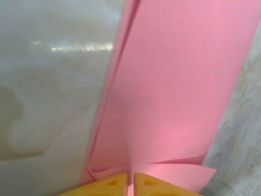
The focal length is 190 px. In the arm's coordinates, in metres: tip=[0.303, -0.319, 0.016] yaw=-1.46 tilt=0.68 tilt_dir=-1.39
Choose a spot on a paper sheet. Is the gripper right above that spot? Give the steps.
Paper sheet: pixel (179, 82)
Spot straight below the gripper: (128, 180)
Error right in the image ≈ 0.031 m
Error up in the image ≈ 0.045 m
Image right, in the arm's axes = (cos(yaw), sin(yaw)) = (cos(-1.46), sin(-1.46)) = (0.111, -0.994)
Image up, in the arm's axes = (-sin(yaw), cos(yaw)) = (0.994, 0.111)
Move = error right × image right + error up × image up = 0.031 × (0.111, -0.994) + 0.045 × (0.994, 0.111) = (0.048, -0.026) m
Goal = tip + move = (0.303, -0.319) + (0.048, -0.026) = (0.351, -0.345) m
Length of the move = √(0.048² + (-0.026)²) = 0.055 m
Lined up (within 0.02 m)? 0.055 ≥ 0.02, so no
